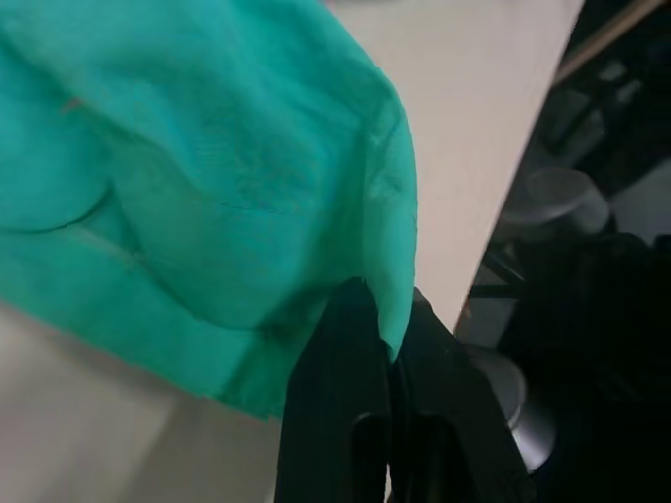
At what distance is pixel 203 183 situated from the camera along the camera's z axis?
98mm

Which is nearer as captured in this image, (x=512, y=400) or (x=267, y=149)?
(x=267, y=149)

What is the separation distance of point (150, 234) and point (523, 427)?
0.346m

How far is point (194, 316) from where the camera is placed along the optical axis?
0.343 feet

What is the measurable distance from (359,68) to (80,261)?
0.262 feet

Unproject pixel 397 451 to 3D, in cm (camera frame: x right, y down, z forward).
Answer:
(1.0, 3.0, 6.3)

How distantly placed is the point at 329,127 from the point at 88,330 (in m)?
0.076

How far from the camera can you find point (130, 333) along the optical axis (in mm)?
100

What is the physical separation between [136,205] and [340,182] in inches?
1.96

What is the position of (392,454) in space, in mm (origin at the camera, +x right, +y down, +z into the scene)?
(9, 31, 64)

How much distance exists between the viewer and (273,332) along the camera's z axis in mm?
108

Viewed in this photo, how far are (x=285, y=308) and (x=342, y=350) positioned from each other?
0.148ft

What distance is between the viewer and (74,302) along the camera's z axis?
0.098 metres

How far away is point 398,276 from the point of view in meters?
0.070

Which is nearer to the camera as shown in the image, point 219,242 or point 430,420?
point 430,420

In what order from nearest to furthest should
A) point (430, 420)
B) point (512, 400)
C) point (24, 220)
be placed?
point (430, 420)
point (24, 220)
point (512, 400)

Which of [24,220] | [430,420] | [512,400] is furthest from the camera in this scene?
[512,400]

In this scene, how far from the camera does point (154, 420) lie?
0.105 meters

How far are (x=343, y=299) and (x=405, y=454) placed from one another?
2.6 cm

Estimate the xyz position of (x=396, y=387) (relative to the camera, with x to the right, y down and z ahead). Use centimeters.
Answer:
(1.0, 2.1, 6.4)

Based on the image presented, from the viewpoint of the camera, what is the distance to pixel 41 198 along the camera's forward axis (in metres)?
0.094

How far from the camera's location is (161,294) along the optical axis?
0.340ft

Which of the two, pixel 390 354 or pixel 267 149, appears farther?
pixel 267 149
